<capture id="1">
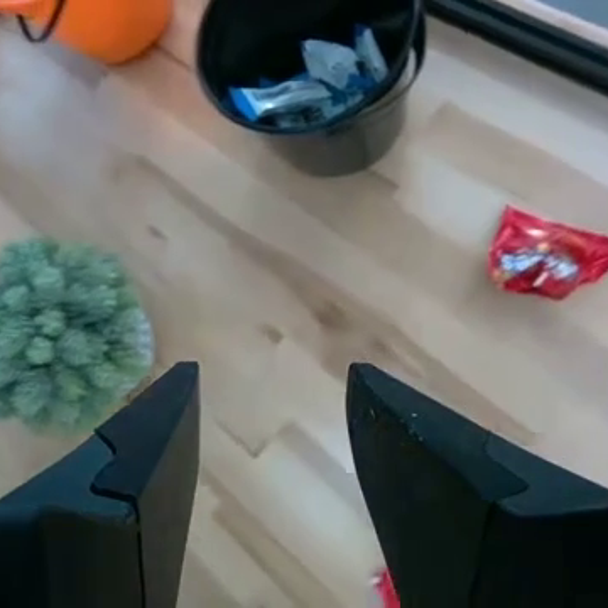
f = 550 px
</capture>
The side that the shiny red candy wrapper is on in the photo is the right.
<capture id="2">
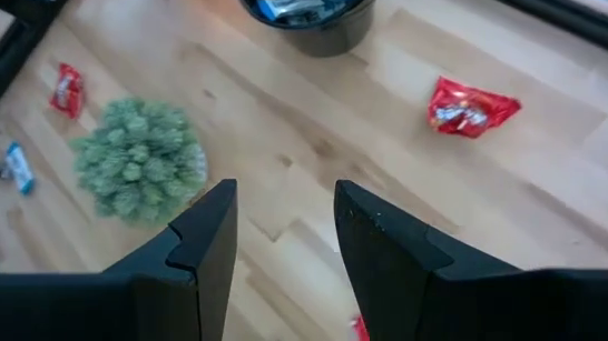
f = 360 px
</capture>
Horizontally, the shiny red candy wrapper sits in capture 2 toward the right.
